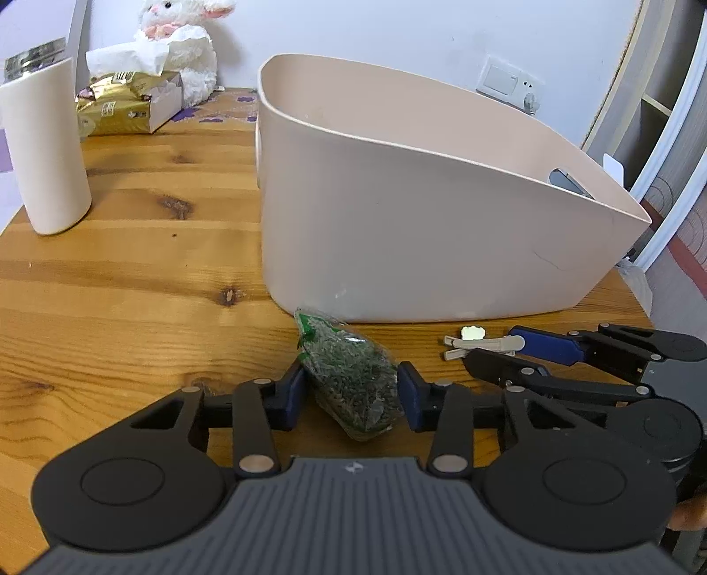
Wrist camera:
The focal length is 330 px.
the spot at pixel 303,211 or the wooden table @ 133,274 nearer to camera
The spot at pixel 303,211

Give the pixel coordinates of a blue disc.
Blue disc not found

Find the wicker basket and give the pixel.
Not in this picture

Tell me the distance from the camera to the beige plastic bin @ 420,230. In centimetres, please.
13.3cm

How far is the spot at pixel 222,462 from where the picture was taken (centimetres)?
12.2cm

